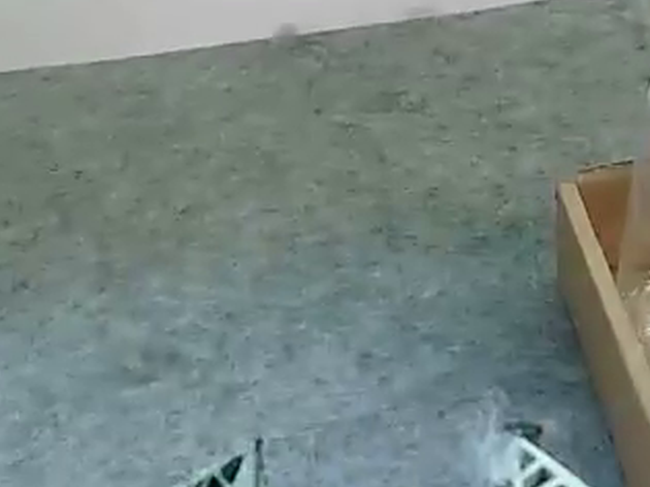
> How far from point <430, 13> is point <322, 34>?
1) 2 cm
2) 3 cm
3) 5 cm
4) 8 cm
3) 5 cm
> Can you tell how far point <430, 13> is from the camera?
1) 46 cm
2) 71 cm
1) 46 cm
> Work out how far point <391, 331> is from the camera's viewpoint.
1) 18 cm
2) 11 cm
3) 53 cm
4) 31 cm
4) 31 cm
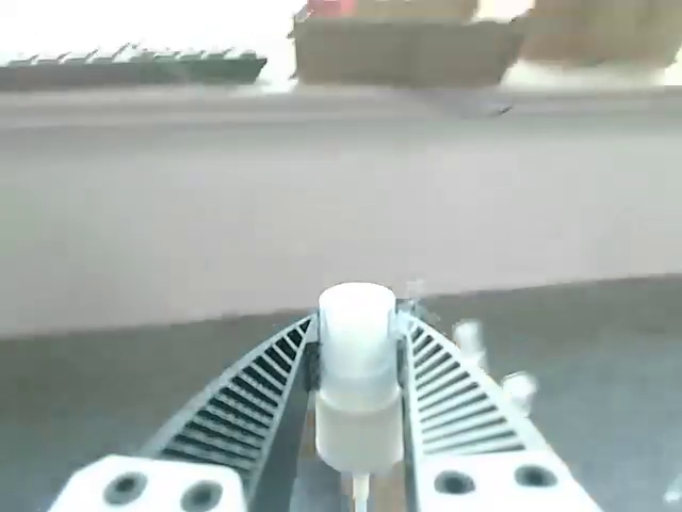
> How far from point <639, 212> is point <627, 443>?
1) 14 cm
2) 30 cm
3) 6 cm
2) 30 cm
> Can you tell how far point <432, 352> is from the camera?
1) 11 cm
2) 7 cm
1) 11 cm
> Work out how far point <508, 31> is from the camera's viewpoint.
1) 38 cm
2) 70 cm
1) 38 cm
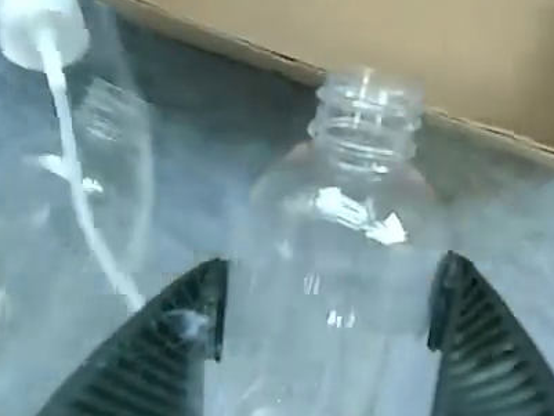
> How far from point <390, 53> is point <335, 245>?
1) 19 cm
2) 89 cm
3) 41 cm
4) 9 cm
4) 9 cm
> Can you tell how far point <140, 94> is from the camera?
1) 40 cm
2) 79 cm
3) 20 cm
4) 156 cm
3) 20 cm
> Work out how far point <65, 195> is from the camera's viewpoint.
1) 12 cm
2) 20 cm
2) 20 cm
